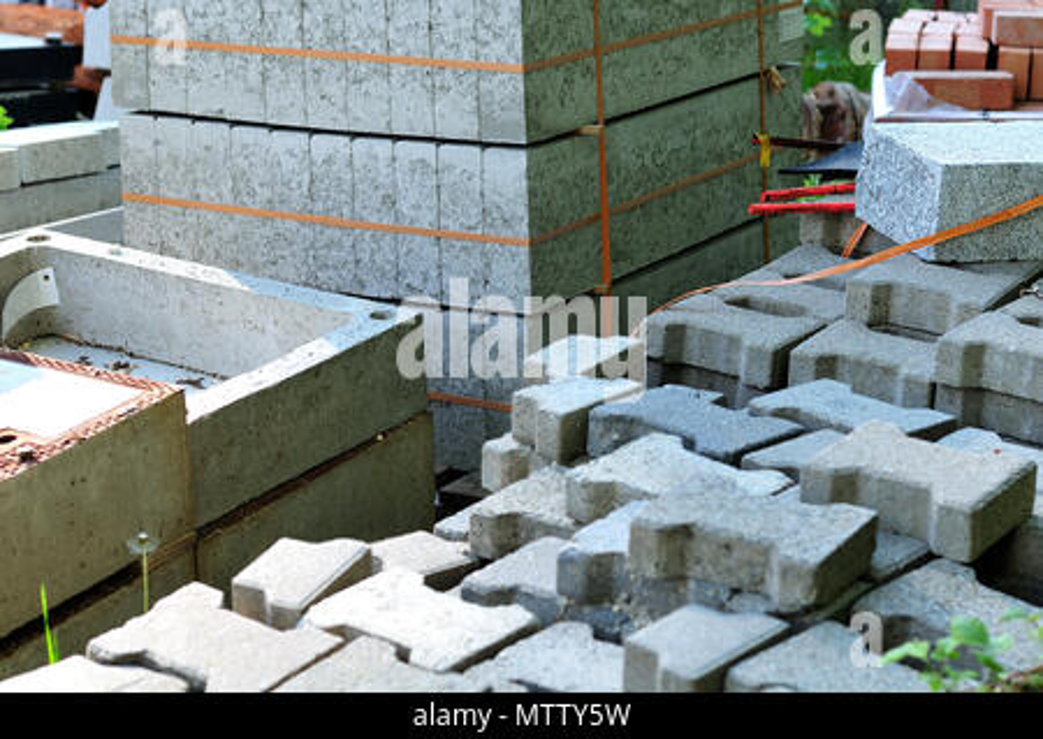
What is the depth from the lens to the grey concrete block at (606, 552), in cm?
438.7
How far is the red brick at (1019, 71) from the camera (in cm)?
752.0
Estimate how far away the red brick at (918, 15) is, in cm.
854.7
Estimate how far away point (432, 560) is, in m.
5.05
